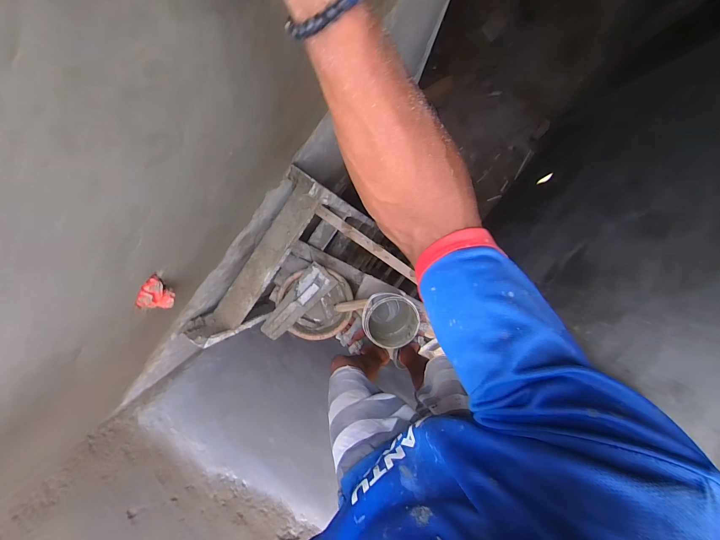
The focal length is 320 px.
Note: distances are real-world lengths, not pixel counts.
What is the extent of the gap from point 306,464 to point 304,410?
0.250 meters

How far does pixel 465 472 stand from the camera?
0.219 m

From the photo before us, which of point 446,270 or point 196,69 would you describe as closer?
point 446,270

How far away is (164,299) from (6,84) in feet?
1.323

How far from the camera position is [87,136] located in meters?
0.250

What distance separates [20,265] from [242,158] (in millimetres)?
316

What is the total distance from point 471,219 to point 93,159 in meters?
0.318

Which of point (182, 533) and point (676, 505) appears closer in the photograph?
point (676, 505)

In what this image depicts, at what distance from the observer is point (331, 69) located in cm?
19.4

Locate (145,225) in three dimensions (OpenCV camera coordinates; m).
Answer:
(-0.263, -0.054, 0.397)

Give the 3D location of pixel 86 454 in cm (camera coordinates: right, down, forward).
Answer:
(-57.1, 38.7, 67.7)

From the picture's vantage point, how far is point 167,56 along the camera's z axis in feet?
0.884

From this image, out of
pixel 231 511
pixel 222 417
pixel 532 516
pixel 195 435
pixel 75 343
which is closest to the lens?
pixel 532 516

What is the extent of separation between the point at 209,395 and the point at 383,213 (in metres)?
0.994

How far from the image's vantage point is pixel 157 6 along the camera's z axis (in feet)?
0.765

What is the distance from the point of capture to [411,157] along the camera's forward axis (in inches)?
8.97

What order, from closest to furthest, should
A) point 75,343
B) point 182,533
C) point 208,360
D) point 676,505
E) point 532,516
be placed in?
point 676,505 → point 532,516 → point 75,343 → point 182,533 → point 208,360

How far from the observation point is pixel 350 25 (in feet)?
0.573

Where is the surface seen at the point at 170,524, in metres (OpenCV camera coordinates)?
(-0.384, 0.516, 0.658)

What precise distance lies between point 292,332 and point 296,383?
37.4 centimetres

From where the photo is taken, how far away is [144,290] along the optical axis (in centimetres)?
50.2

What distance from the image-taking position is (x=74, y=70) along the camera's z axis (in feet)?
0.693

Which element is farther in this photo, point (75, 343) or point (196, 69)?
point (75, 343)
